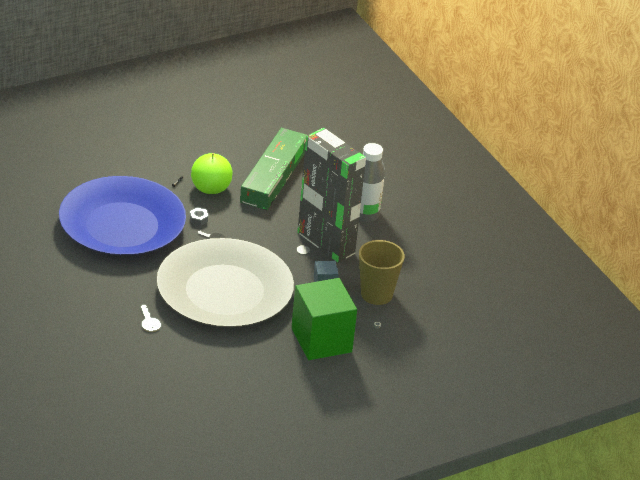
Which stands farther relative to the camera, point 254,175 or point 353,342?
point 254,175

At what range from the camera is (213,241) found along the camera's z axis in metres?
3.694

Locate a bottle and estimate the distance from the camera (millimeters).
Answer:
[372,183], 3747 millimeters

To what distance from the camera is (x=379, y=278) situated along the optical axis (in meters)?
3.594

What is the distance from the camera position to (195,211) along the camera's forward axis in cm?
376.0

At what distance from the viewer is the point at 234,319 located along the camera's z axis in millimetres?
3565

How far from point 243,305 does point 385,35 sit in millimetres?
815

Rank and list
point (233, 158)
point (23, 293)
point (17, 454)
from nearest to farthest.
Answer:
point (17, 454), point (23, 293), point (233, 158)

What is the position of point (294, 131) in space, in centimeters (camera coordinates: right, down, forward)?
(-4.2, -17.7, 391.2)

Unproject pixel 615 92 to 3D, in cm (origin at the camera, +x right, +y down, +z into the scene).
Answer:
(44.8, -22.3, 362.2)

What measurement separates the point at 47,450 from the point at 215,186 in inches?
24.67

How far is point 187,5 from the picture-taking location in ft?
13.407

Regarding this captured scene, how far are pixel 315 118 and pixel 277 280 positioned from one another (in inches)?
17.70

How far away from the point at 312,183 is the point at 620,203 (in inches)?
18.74

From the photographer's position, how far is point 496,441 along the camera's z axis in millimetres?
3420

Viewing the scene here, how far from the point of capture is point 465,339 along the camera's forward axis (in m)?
3.590

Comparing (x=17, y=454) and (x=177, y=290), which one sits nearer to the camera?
(x=17, y=454)

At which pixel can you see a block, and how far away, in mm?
[325, 270], 3641 mm

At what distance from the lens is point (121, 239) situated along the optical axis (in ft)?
12.154
